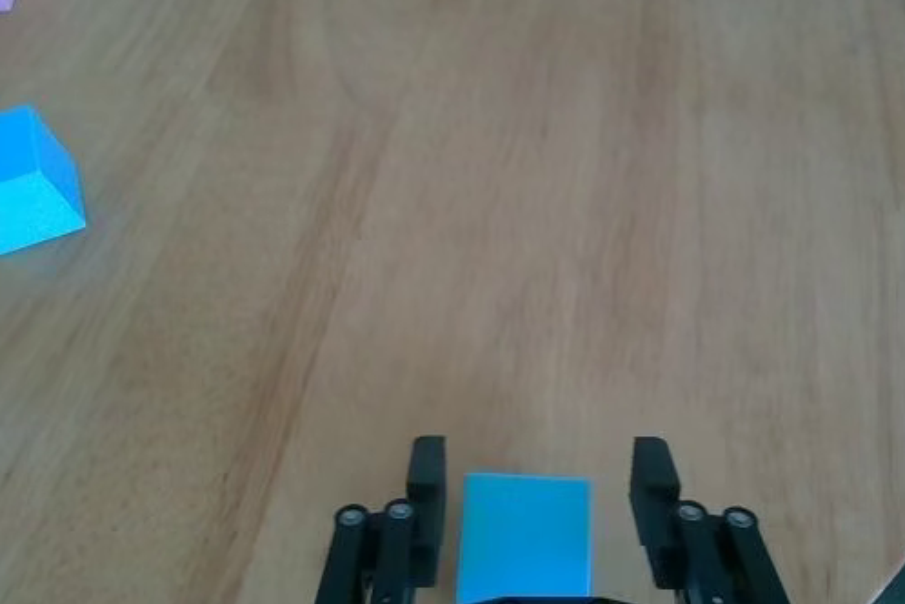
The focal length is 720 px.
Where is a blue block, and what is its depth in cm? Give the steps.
Position in the image: (524, 535)
Endpoints: (460, 539), (591, 539)
Size in the image = 591 - 460 = 131 px
Real size: about 3.0 cm
Distance from the camera = focal length * real size / size in the image = 720 * 3.0 / 131 = 16.5 cm
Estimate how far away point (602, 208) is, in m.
0.247
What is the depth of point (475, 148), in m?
0.260
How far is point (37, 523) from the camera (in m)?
0.194
